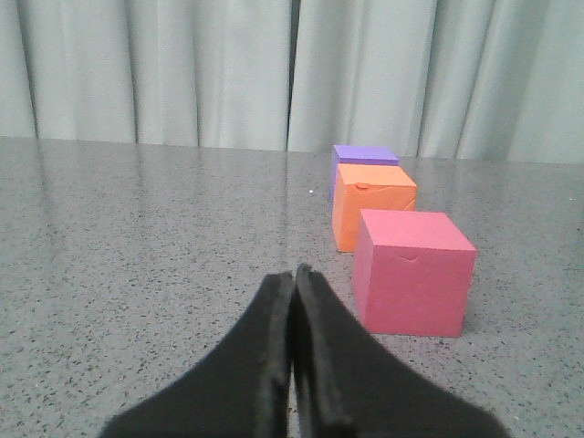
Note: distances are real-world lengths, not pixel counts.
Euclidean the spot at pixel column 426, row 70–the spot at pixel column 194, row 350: 57.2 centimetres
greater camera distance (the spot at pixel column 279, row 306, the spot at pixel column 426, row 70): the spot at pixel column 426, row 70
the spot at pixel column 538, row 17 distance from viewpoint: 67.1 centimetres
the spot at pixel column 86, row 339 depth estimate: 25.5 centimetres
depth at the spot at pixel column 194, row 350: 25.0 centimetres
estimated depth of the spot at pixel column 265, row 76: 68.7 centimetres
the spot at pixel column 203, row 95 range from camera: 70.4 centimetres
